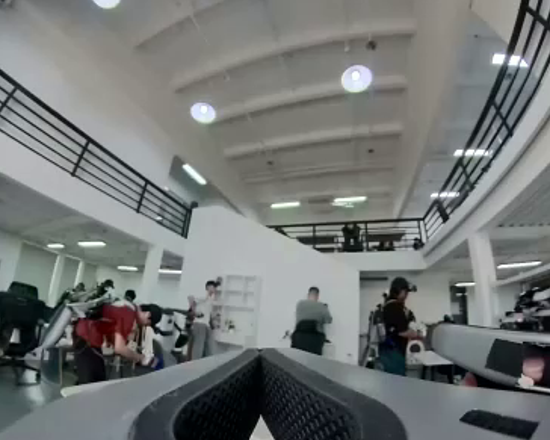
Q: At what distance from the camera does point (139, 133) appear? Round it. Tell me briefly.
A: Looking through the camera, point (139, 133) is about 4.19 m away.
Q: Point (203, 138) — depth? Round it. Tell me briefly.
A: The range from the camera to point (203, 138) is 6.19 m.
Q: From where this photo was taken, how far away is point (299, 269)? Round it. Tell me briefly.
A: Point (299, 269) lies at roughly 4.19 m from the camera.
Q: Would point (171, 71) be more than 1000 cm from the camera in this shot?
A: No.
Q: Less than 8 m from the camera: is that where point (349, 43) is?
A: Yes.
